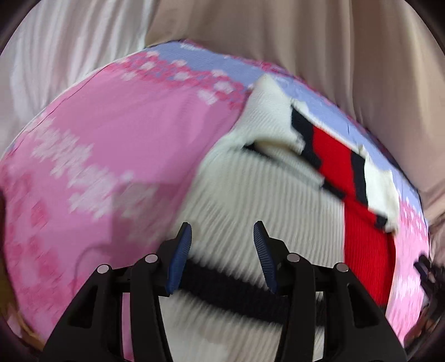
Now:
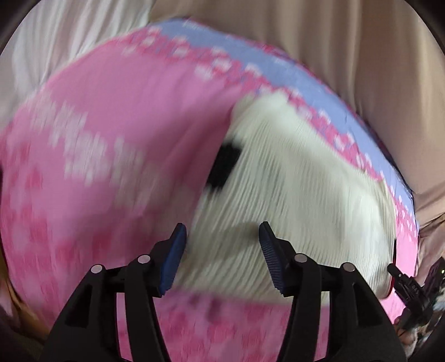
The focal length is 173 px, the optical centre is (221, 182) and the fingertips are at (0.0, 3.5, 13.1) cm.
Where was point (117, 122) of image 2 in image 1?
[123, 152]
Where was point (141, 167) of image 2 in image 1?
[151, 200]
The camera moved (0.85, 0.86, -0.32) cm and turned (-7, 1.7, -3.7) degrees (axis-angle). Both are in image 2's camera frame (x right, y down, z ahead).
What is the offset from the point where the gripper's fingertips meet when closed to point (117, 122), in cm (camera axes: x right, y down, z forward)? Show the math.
Match in image 1: (123, 152)
Lens distortion: too large to triangulate
Depth: about 18.1 cm
Right of the camera: about -13.2 cm
Down from the camera: about -7.6 cm
From the fingertips = (right, down, depth) - fingertips = (-13.2, -7.6, 18.1) - (0.0, 3.5, 13.1) = (-13.2, -11.1, 5.0) cm
If I closed now, would that point be between the fingertips? no
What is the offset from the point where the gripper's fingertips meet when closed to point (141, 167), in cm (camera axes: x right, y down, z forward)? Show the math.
Match in image 1: (151, 200)
Lens distortion: small
Corrected for the turn = (151, 200) rotated by (7, -1.7, 3.7) degrees = (145, 174)
Disparity in y = 174 - 167 = 7 px, too small to triangulate
Depth: about 17.0 cm
Right of the camera: about -8.5 cm
Down from the camera: about -1.6 cm
From the fingertips = (right, down, depth) - fingertips = (-8.5, -1.6, 17.0) - (0.0, 3.5, 13.1) = (-8.5, -5.1, 3.9) cm
If I closed now, would that point be between the fingertips? no
